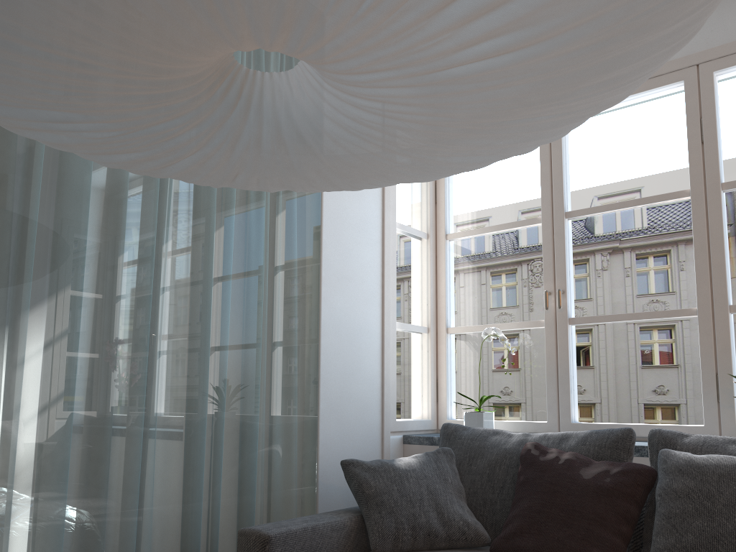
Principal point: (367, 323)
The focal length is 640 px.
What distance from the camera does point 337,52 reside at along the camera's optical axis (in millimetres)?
878

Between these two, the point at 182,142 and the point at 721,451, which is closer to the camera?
the point at 182,142

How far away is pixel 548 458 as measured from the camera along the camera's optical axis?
91.3 inches

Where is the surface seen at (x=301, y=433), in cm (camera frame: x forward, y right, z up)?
(267, -28, -46)

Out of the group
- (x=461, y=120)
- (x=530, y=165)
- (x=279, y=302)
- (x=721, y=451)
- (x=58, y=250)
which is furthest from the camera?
(x=530, y=165)

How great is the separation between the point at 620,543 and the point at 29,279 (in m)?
1.98

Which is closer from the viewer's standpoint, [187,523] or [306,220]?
[187,523]

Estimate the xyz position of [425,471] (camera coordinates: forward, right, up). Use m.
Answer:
(2.47, 0.22, -0.58)

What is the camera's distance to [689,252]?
54047 millimetres

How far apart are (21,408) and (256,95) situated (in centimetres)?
123

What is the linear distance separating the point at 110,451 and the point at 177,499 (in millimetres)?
312

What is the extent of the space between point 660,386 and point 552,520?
58469mm

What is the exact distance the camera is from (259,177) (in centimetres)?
139

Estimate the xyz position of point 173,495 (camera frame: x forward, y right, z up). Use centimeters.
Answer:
(217, -66, -59)

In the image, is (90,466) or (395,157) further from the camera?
(90,466)

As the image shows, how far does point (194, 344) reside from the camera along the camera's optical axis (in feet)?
7.49

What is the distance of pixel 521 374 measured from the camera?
6287 cm

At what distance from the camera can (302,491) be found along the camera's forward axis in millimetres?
2652

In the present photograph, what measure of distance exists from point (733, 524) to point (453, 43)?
1.67 meters

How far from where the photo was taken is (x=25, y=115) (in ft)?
3.64

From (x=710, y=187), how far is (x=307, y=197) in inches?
68.7

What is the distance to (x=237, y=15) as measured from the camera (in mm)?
793

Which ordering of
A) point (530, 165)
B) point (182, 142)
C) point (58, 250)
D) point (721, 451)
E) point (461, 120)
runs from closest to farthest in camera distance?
point (461, 120), point (182, 142), point (58, 250), point (721, 451), point (530, 165)
